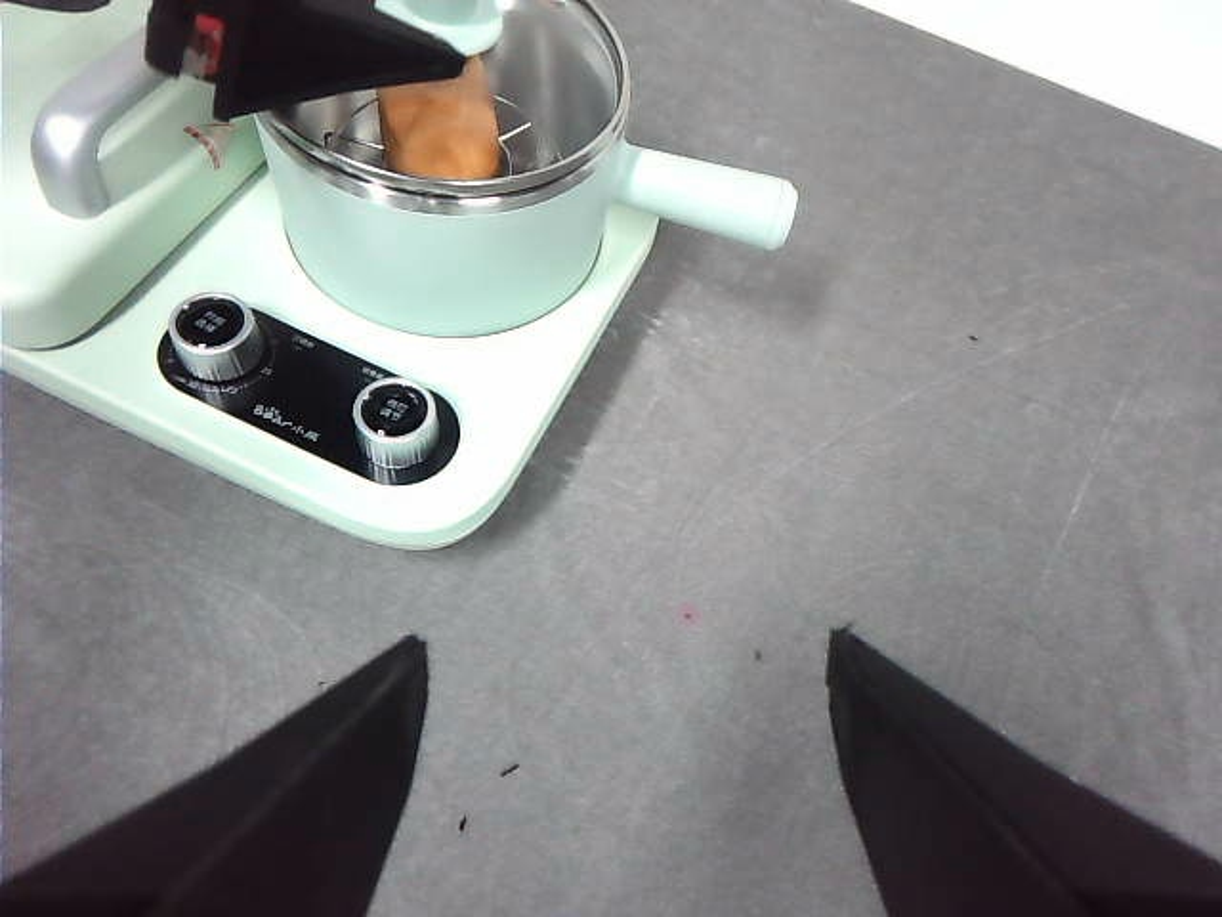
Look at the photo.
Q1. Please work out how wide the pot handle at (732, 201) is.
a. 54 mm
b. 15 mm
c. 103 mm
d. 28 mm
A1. d.

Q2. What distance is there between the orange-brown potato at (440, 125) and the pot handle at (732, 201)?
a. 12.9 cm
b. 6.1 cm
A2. a.

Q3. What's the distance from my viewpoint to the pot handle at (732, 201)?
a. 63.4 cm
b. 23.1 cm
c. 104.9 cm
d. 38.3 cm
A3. d.

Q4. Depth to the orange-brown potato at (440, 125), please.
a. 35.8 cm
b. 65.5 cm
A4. a.

